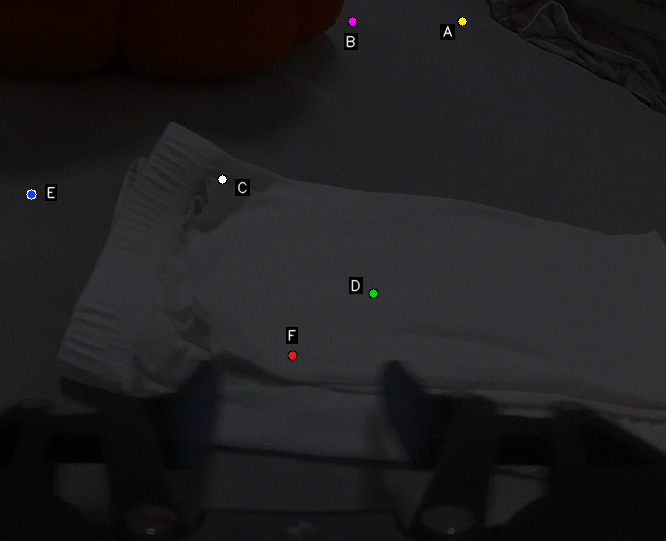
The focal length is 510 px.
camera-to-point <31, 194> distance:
7.8 inches
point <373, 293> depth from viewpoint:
8.2 inches
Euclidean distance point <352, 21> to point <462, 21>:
10.1 inches
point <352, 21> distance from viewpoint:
19.4 inches
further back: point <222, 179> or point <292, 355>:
point <222, 179>
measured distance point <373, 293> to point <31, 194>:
6.2 inches
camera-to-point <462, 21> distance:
26.0 inches
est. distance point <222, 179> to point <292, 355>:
3.3 inches
